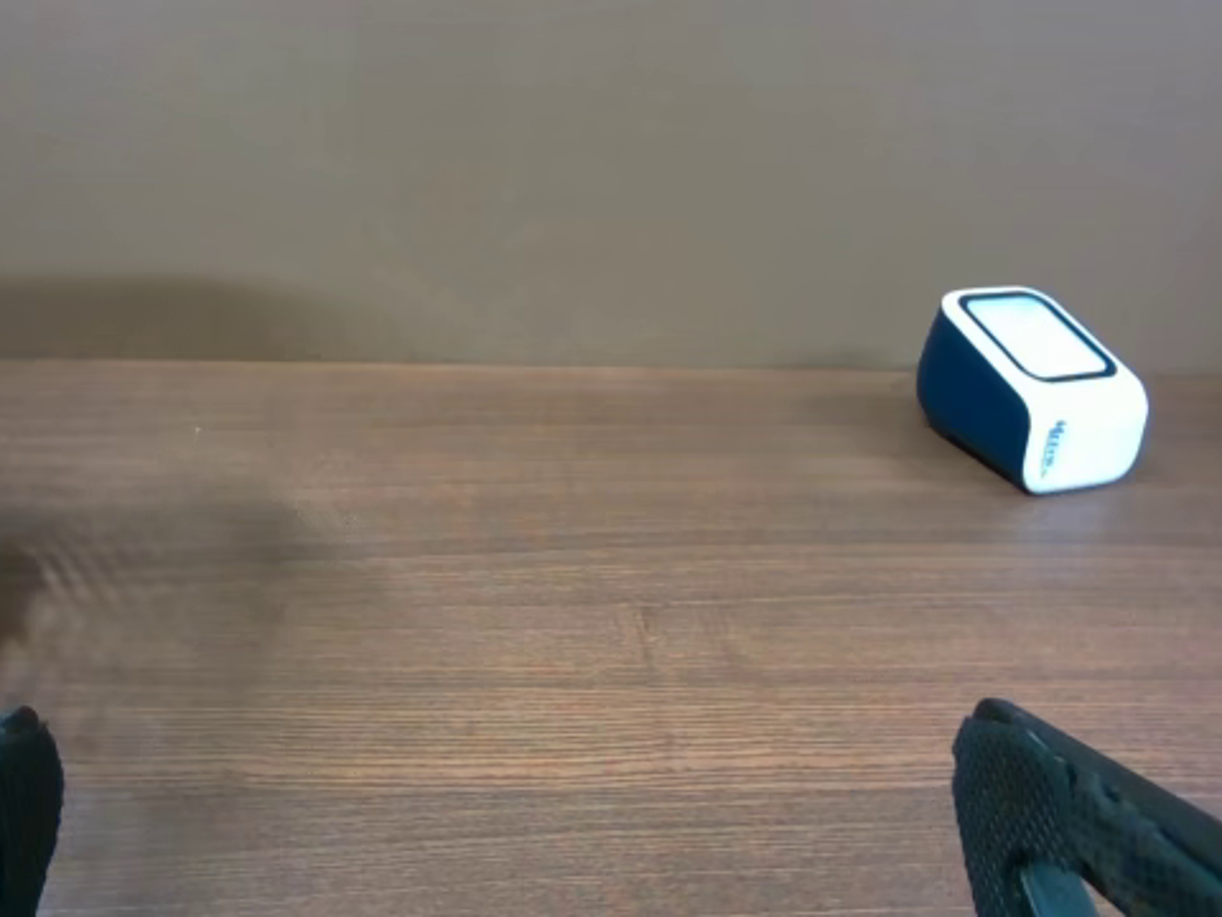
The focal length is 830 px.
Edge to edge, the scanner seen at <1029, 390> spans 14.0 centimeters.
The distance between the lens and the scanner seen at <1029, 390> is 47.1 centimeters.
